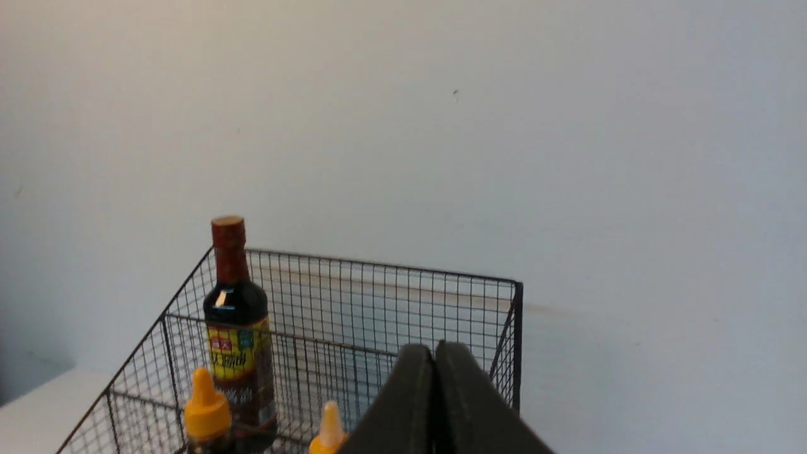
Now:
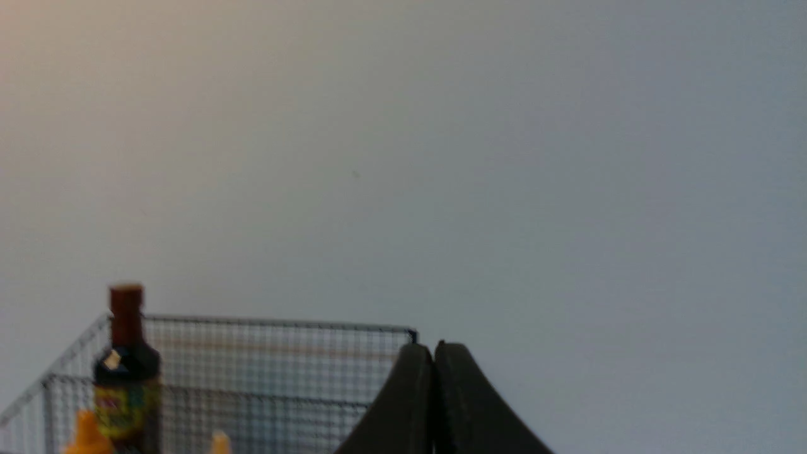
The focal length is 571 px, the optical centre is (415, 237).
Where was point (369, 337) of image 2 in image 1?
[471, 284]
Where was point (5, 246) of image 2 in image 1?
[114, 179]
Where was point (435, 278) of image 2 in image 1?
[547, 222]
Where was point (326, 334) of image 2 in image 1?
[428, 278]
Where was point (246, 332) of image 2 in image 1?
[346, 270]
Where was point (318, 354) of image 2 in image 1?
[420, 294]
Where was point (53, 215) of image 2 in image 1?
[156, 149]
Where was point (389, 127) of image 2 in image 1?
[498, 52]
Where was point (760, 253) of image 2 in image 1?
out of view
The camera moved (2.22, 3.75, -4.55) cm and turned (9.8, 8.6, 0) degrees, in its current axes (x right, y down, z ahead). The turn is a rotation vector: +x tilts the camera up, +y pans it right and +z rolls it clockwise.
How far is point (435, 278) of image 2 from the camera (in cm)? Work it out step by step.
Match in image 1: (547, 222)
Lens distortion: small
Corrected for the turn = (547, 222) rotated by (-9.8, -8.6, 0) degrees = (460, 320)
Parallax in y = 320 - 278 = 42 px
Pixels from centre = 320 - 237 = 83 px
Depth = (focal length · move down - pixels from centre · move ahead) / parallax = (571 · 3.75 - 83 · (-4.55)) / 42 = (2141.25 - (-377.65)) / 42 = 2518.9 / 42 = 60.0 cm
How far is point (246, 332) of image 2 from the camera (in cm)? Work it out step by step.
Match in image 1: (346, 270)
Lens distortion: small
Corrected for the turn = (346, 270) rotated by (-9.8, -8.6, 0) degrees = (254, 373)
Parallax in y = 373 - 332 = 41 px
Pixels from centre = 373 - 237 = 136 px
Depth = (focal length · move down - pixels from centre · move ahead) / parallax = (571 · 3.75 - 136 · (-4.55)) / 41 = (2141.25 - (-618.8)) / 41 = 2760.05 / 41 = 67.3 cm
